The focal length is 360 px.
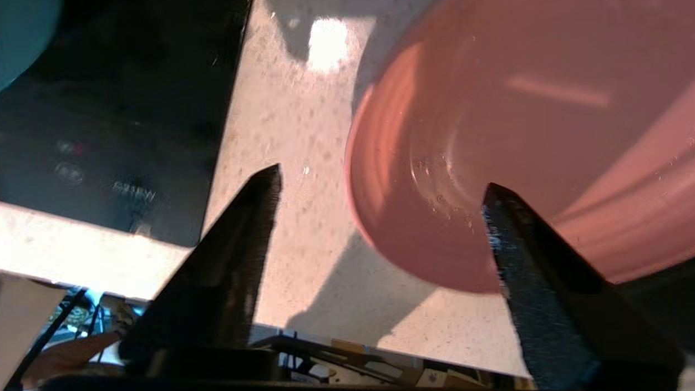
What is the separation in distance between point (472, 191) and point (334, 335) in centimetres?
19.1

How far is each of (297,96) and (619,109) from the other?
0.14 metres

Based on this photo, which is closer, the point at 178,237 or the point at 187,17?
the point at 187,17

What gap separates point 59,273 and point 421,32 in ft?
0.89

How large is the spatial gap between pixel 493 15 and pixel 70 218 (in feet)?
0.78

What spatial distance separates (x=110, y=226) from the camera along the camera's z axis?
20.8 centimetres

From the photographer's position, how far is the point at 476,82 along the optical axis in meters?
0.15

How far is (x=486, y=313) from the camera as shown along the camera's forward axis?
0.29 meters

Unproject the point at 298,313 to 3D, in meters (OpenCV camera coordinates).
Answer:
(-0.039, 0.093, 0.283)

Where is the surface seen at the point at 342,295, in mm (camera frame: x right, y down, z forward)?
(-4, 74, 265)

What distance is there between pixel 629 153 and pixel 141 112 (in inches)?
9.02

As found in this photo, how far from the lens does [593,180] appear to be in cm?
18.7

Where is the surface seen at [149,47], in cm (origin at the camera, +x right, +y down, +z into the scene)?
(-7.5, -5.6, 13.6)

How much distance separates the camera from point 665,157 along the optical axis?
177mm

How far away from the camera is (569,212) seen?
0.672 feet

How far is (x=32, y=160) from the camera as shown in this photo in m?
0.17

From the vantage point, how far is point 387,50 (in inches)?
5.46

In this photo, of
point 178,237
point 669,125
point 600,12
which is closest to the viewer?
point 600,12

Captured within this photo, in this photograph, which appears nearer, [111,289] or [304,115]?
[304,115]

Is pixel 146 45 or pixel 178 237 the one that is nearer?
pixel 146 45

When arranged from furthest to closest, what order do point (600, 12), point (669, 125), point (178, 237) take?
point (178, 237)
point (669, 125)
point (600, 12)

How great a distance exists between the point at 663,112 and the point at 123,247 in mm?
294

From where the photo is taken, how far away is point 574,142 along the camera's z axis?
17.0cm
